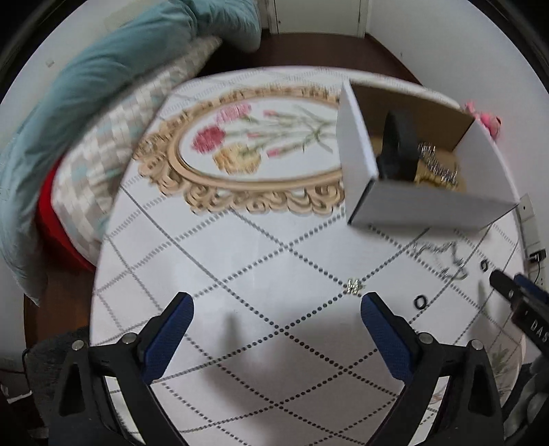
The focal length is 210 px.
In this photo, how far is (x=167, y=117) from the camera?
0.256 meters

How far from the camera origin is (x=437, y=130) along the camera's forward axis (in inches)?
6.73

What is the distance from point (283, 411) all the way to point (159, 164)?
288mm

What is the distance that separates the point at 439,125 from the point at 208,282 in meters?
0.295

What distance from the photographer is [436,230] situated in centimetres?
16.4

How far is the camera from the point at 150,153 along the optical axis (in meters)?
0.230

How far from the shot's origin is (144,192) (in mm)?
207

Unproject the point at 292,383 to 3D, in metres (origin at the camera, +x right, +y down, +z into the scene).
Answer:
(0.013, 0.117, 0.134)

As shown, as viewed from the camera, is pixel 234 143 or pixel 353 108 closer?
pixel 353 108

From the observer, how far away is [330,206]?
0.596 ft

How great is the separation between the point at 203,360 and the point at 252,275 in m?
0.085

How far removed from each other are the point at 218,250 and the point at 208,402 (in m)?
0.137

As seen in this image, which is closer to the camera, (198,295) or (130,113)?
(198,295)

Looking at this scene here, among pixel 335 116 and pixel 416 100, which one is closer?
pixel 416 100

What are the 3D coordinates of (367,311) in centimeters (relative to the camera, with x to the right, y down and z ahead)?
(5.0, 4.3, 10.2)

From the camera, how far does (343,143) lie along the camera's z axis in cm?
17.8

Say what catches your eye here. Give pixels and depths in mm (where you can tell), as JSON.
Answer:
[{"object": "small black ring", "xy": [420, 303]}, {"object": "small gold earring", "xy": [352, 284], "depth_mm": 157}, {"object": "teal quilt", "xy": [103, 79]}, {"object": "thin silver necklace", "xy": [442, 255]}, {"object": "dark ring", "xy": [484, 264]}, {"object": "white cardboard box", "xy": [425, 210], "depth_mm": 134}]

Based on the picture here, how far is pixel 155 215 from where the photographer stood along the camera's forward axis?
195 mm
